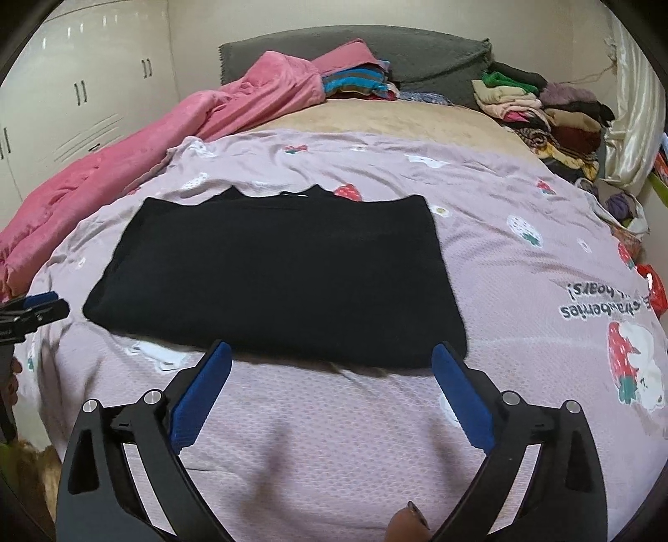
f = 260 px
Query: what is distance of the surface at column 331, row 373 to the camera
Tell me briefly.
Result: It's roughly 18 centimetres from the lens.
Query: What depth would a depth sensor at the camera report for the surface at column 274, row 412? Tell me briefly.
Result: Roughly 16 centimetres from the viewpoint.
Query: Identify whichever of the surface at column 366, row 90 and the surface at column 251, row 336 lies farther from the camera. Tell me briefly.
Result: The surface at column 366, row 90 sits farther back.
